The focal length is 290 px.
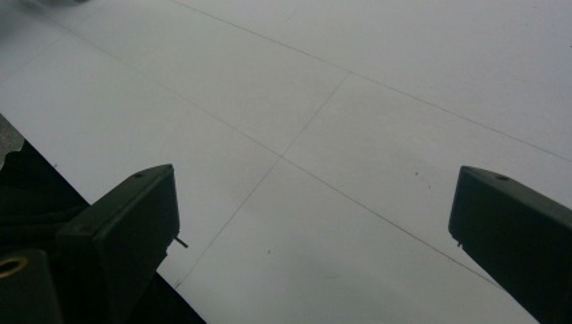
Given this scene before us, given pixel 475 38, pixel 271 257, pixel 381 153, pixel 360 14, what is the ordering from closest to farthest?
1. pixel 271 257
2. pixel 381 153
3. pixel 475 38
4. pixel 360 14

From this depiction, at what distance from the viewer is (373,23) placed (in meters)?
0.259

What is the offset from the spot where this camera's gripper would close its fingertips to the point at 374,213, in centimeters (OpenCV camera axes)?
(4.6, 2.6, 6.9)

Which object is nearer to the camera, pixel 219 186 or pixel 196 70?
pixel 219 186

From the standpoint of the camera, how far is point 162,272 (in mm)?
185

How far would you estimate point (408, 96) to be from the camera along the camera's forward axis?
0.713ft

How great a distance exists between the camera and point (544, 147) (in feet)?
0.600

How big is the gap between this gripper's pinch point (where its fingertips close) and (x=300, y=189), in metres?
0.085

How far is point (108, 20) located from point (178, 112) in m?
0.178

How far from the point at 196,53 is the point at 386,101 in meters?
0.180

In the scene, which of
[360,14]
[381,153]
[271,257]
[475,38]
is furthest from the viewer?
[360,14]

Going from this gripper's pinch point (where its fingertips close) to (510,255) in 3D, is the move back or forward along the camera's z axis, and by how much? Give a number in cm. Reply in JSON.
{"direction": "back", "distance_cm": 3.8}

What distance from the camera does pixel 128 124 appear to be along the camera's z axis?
24.9 centimetres

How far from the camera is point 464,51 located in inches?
8.98

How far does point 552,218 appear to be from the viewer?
0.208ft

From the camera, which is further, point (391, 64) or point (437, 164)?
point (391, 64)

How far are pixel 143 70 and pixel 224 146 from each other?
0.420 feet

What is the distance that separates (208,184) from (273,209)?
52mm

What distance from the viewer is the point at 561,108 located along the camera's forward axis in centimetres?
19.3

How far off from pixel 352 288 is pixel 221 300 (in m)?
0.077

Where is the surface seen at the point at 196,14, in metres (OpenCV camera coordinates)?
(-0.094, -0.155, 0.306)

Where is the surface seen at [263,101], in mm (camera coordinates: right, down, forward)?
(-18, -48, 237)

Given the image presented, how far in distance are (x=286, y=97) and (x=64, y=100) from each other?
21.5 centimetres

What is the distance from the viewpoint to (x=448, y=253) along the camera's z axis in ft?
0.539

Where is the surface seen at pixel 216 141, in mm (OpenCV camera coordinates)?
(-53, -16, 226)

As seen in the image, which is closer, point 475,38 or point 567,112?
point 567,112

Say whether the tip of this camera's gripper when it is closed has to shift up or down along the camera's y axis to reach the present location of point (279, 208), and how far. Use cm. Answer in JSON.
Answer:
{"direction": "down", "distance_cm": 2.4}
